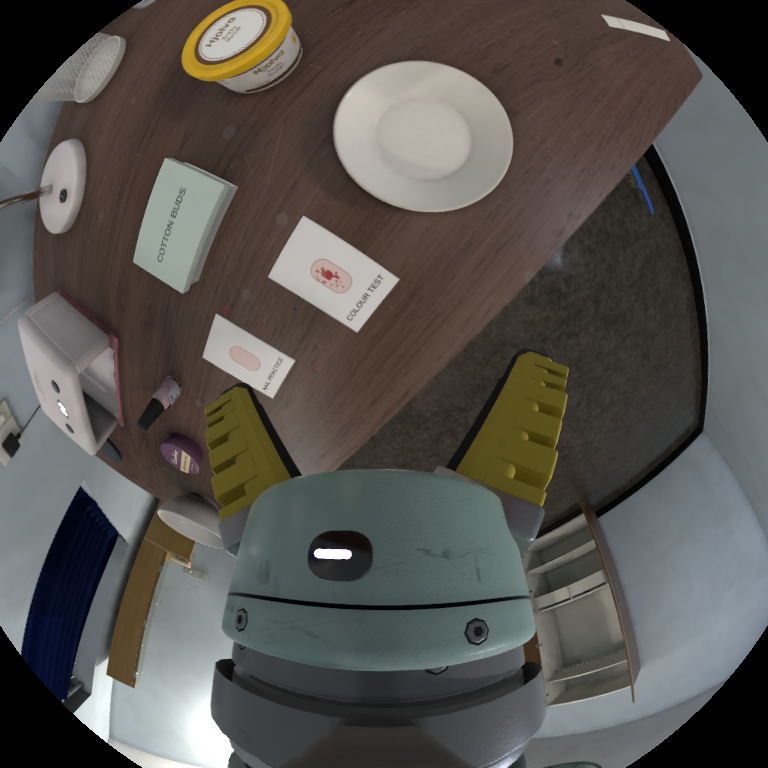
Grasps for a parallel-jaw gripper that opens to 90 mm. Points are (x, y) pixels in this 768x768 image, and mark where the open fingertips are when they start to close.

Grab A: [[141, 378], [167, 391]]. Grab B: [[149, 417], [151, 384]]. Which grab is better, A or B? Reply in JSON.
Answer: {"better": "B", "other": "misses"}

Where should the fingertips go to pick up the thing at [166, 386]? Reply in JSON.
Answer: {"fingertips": [[140, 399], [174, 412]]}

